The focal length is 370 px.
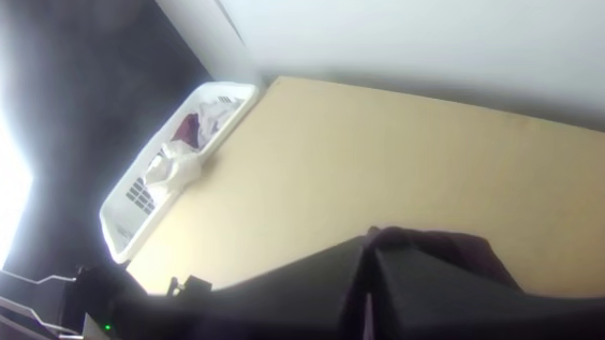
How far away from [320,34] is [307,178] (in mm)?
424

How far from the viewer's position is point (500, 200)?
42.8 cm

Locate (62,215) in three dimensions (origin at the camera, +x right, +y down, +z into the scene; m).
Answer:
(-1.130, 0.220, 1.442)

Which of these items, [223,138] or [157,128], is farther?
[157,128]

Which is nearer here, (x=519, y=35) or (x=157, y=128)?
(x=519, y=35)

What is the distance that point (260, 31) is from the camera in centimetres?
106.7

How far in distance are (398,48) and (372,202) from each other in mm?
370

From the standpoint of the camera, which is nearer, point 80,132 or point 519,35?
point 519,35

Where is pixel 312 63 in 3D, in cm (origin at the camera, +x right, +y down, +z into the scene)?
(2.4, -29.8, 101.1)

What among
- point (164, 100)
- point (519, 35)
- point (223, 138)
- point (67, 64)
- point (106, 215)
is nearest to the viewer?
point (519, 35)

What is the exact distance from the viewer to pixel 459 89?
696 mm

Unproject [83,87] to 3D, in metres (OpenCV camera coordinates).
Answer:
(-0.993, -0.338, 1.399)

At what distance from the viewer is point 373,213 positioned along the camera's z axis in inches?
20.59

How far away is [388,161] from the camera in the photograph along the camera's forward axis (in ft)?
1.862

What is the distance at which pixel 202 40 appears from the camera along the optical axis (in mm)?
1445

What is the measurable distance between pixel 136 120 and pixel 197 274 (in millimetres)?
1204

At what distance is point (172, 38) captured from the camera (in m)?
1.595

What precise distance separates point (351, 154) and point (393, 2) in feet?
0.997

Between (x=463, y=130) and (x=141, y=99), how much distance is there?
4.889 ft

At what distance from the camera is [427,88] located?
2.514ft

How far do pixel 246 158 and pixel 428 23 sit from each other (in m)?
0.454

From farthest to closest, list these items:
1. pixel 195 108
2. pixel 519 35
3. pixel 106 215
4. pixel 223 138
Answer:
pixel 195 108, pixel 106 215, pixel 223 138, pixel 519 35

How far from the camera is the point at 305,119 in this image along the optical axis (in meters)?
0.748
